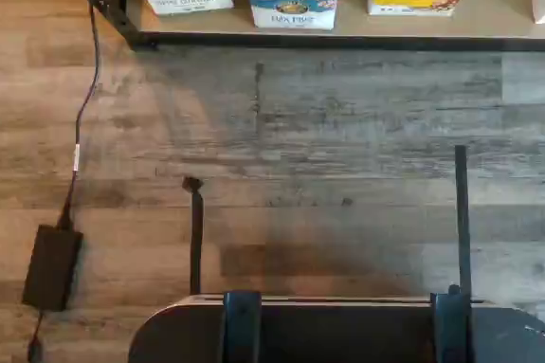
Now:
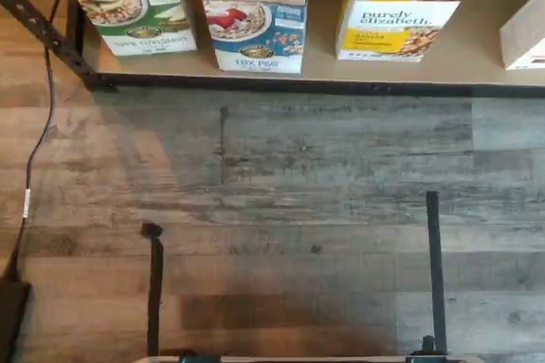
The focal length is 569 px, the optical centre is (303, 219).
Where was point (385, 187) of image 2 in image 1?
[414, 141]
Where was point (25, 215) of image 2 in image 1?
[75, 169]
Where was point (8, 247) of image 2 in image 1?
[60, 199]
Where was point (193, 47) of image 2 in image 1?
[230, 5]
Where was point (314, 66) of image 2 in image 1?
[346, 22]
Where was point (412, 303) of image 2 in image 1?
[440, 254]
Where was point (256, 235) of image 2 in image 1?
[290, 188]
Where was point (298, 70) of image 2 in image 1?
[331, 26]
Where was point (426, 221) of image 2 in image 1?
[454, 174]
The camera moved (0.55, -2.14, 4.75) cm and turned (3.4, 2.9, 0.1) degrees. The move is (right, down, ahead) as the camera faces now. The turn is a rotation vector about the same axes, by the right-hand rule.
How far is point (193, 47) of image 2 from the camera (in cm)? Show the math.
In image 1: (230, 5)
Lens distortion: small
Corrected for the turn = (230, 5) rotated by (-3.4, -2.9, -0.1) degrees = (202, 41)
Parallax in x = 202 - 193 = 9 px, too small to triangulate
Depth: about 87.2 cm
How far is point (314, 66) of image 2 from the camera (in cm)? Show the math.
In image 1: (346, 22)
Lens distortion: small
Corrected for the turn = (346, 22) rotated by (-3.4, -2.9, -0.1) degrees = (316, 59)
Parallax in y = 59 - 66 = -7 px, too small to triangulate
Depth: about 89.7 cm
